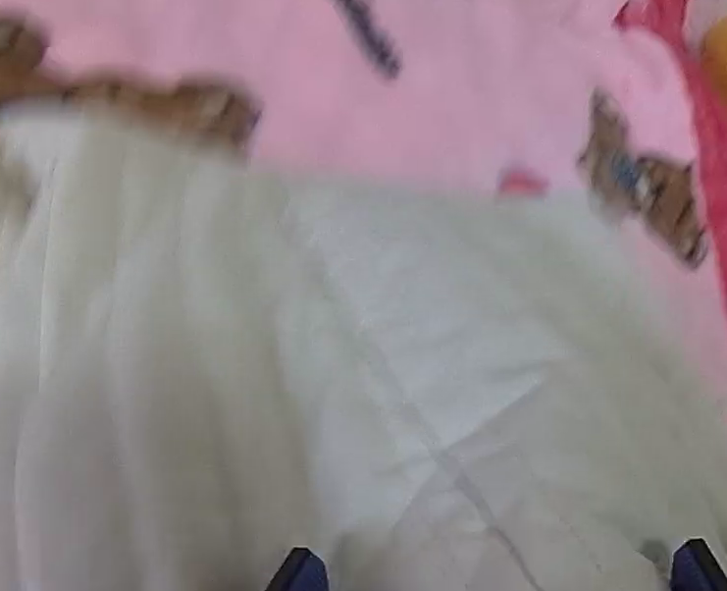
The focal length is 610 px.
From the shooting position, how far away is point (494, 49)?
51.9cm

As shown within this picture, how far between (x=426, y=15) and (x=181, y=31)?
225mm

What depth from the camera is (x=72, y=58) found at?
0.968ft

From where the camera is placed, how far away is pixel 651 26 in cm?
71.3

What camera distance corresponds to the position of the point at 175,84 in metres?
0.332

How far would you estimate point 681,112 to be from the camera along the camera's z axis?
61.9 centimetres

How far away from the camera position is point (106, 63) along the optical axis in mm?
308

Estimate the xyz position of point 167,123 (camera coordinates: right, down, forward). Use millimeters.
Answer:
(-113, -98, 319)

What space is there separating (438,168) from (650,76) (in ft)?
1.331

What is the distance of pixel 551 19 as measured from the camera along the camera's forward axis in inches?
24.86

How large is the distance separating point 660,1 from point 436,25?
1.613 feet

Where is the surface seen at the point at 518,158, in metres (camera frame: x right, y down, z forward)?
(0.118, -0.111, 0.464)

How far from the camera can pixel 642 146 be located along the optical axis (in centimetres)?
61.2

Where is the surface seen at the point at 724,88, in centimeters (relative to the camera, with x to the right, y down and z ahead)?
(43.4, -28.7, 64.2)

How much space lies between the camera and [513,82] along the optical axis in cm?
51.0

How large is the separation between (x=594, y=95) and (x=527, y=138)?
17.1cm
